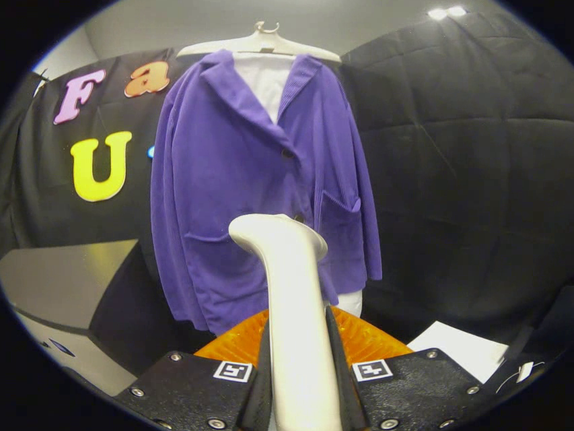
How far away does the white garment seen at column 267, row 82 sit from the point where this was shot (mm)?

339 mm

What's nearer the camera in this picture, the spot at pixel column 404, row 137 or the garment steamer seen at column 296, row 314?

the garment steamer seen at column 296, row 314

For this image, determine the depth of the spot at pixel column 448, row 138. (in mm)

514 mm

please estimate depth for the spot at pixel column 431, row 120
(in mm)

552 mm

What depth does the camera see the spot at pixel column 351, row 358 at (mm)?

73 mm

